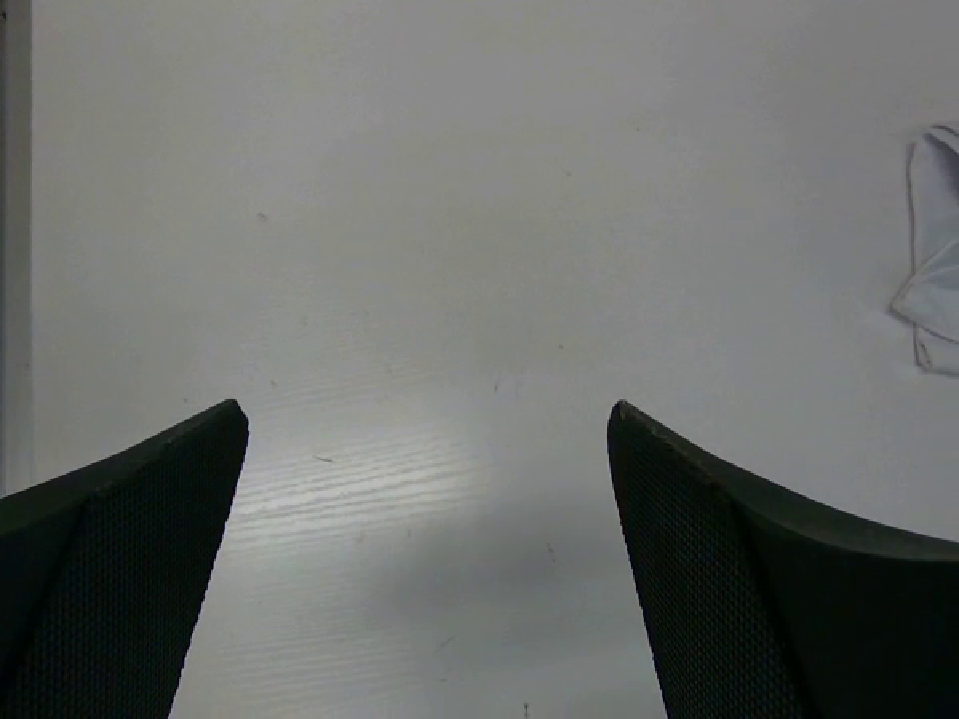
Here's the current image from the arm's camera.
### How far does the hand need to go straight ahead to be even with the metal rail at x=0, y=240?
about 241 mm

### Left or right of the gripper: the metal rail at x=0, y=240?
left

